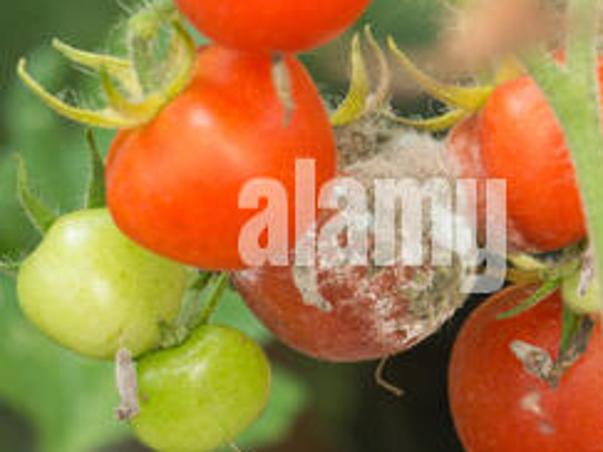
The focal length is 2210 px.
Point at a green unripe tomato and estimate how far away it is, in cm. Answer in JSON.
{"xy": [98, 286], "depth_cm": 31.0}
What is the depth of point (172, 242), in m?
0.298
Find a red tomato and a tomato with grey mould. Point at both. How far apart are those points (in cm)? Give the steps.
Red tomato: at (576, 411), depth ≈ 34.7 cm
Tomato with grey mould: at (368, 284), depth ≈ 32.0 cm
Gap in the image plane ≈ 3.8 cm
Depth gap = 34.7 − 32.0 = 2.7 cm
Straight-line distance = √(gap in the image plane² + depth gap²) = √(3.8² + 2.7²) = 4.7 cm
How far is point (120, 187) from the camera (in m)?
0.298
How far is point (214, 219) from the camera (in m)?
0.296
